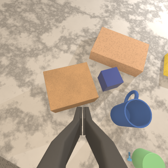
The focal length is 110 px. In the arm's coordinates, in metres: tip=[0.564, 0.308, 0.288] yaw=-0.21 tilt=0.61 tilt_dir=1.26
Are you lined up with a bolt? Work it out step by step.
Bolt: at (129, 158)
Where the gripper would land if lowered straight down: (77, 118)
Gap right in the image ~ 0.150 m
Gap up in the image ~ -0.105 m
Image right, in the arm's axes = (cos(yaw), sin(yaw)) = (cos(-0.21), sin(-0.21)) = (0.978, -0.208)
Image up, in the arm's axes = (-sin(yaw), cos(yaw)) = (0.208, 0.978)
Move = gap right * image right + gap up * image up = 0.150 * (0.978, -0.208) + (-0.105) * (0.208, 0.978) = (0.125, -0.134) m
Target = tip + move = (0.564, 0.308) + (0.125, -0.134) = (0.689, 0.174) m
Length of the move = sqrt(0.125**2 + (-0.134)**2) = 0.183 m
Lined up (within 0.02 m)? 0.183 >= 0.02, so no
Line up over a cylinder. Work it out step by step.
Cylinder: at (146, 159)
Where the gripper would land if lowered straight down: (77, 118)
Gap right in the image ~ 0.174 m
Gap up in the image ~ -0.097 m
Image right, in the arm's axes = (cos(yaw), sin(yaw)) = (cos(-0.21), sin(-0.21)) = (0.978, -0.208)
Image up, in the arm's axes = (-sin(yaw), cos(yaw)) = (0.208, 0.978)
Move = gap right * image right + gap up * image up = 0.174 * (0.978, -0.208) + (-0.097) * (0.208, 0.978) = (0.150, -0.131) m
Target = tip + move = (0.564, 0.308) + (0.150, -0.131) = (0.714, 0.177) m
Length of the move = sqrt(0.150**2 + (-0.131)**2) = 0.199 m
Already lined up (within 0.02 m)? 0.199 >= 0.02, so no
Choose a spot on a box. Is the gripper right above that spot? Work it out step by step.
Box: at (70, 87)
Where the gripper would land if lowered straight down: (77, 118)
Gap right in the image ~ -0.024 m
Gap up in the image ~ 0.081 m
Image right, in the arm's axes = (cos(yaw), sin(yaw)) = (cos(-0.21), sin(-0.21)) = (0.978, -0.208)
Image up, in the arm's axes = (-sin(yaw), cos(yaw)) = (0.208, 0.978)
Move = gap right * image right + gap up * image up = -0.024 * (0.978, -0.208) + 0.081 * (0.208, 0.978) = (-0.007, 0.084) m
Target = tip + move = (0.564, 0.308) + (-0.007, 0.084) = (0.557, 0.392) m
Length of the move = sqrt((-0.007)**2 + 0.084**2) = 0.084 m
Lined up (within 0.02 m)? 0.084 >= 0.02, so no
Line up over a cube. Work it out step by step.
Cube: at (110, 79)
Where the gripper would land if lowered straight down: (77, 118)
Gap right in the image ~ 0.096 m
Gap up in the image ~ 0.117 m
Image right, in the arm's axes = (cos(yaw), sin(yaw)) = (cos(-0.21), sin(-0.21)) = (0.978, -0.208)
Image up, in the arm's axes = (-sin(yaw), cos(yaw)) = (0.208, 0.978)
Move = gap right * image right + gap up * image up = 0.096 * (0.978, -0.208) + 0.117 * (0.208, 0.978) = (0.118, 0.094) m
Target = tip + move = (0.564, 0.308) + (0.118, 0.094) = (0.682, 0.402) m
Length of the move = sqrt(0.118**2 + 0.094**2) = 0.151 m
Already lined up (within 0.02 m)? 0.151 >= 0.02, so no
